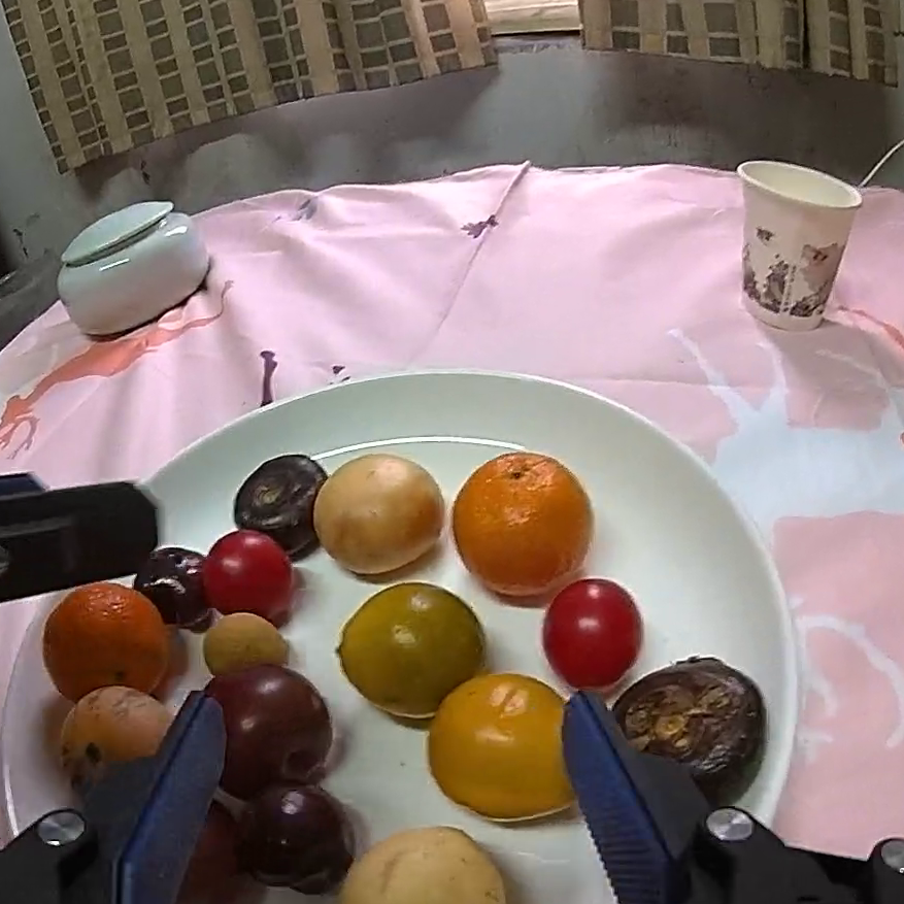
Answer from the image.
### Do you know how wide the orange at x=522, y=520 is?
I'd say 45 millimetres.

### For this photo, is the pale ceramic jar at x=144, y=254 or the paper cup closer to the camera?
The paper cup sits closer.

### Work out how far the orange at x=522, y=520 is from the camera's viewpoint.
I'd estimate 189 millimetres.

